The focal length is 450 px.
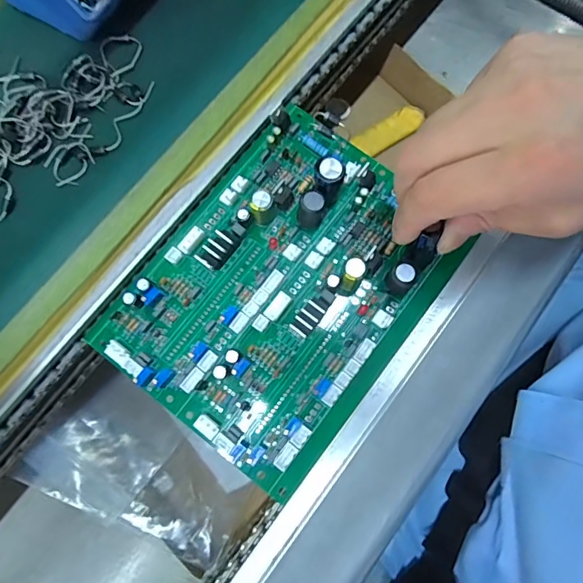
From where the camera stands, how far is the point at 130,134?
0.255 meters

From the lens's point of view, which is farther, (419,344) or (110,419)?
(110,419)

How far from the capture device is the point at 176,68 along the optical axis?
0.268m

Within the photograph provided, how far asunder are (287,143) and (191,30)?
95 mm

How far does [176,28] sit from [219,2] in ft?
0.108

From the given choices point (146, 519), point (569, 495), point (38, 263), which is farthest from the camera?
point (146, 519)

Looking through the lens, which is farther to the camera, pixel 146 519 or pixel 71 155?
pixel 146 519

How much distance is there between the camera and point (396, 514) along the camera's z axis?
21.3 cm

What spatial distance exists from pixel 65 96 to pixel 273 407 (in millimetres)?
211

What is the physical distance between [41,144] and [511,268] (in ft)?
0.874

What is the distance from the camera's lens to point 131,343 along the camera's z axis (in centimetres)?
23.8

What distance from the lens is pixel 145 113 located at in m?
0.260

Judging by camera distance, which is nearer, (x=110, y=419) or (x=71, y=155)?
(x=71, y=155)

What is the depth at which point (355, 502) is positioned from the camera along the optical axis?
0.693 ft

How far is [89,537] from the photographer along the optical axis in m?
0.311

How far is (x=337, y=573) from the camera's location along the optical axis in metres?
0.205

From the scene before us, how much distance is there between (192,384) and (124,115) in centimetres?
15.7

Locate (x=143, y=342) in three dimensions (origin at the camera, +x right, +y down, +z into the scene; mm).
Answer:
(-78, 27, 238)

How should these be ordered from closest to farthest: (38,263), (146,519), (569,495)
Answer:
1. (569,495)
2. (38,263)
3. (146,519)

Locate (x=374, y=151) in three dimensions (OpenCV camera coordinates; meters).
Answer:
(0.069, -0.116, 0.376)

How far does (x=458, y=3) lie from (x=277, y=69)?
0.824ft

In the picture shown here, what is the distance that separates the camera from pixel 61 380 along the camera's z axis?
240mm

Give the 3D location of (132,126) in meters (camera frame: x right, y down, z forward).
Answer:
(-0.090, -0.094, 0.257)
